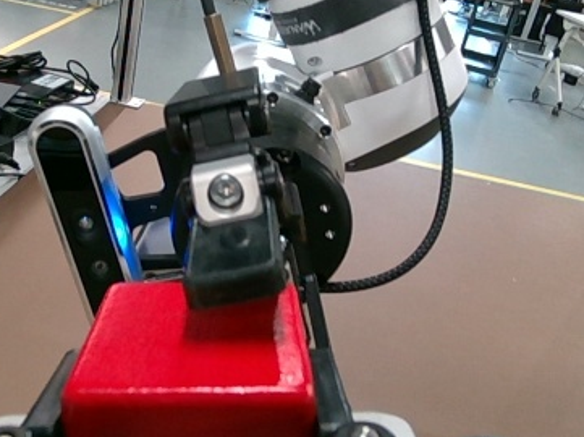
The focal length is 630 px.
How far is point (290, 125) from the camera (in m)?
0.304
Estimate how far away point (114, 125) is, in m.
1.338
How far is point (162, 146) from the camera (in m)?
0.324
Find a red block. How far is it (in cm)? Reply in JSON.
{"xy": [190, 408], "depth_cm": 11.6}
